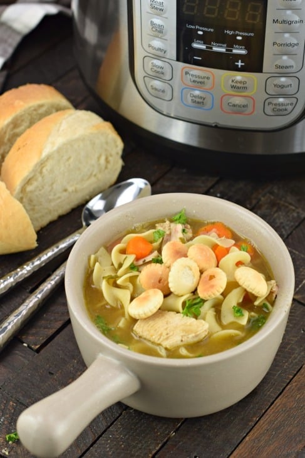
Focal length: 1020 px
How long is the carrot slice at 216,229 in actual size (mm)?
20 millimeters

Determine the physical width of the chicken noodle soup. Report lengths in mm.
115 millimeters

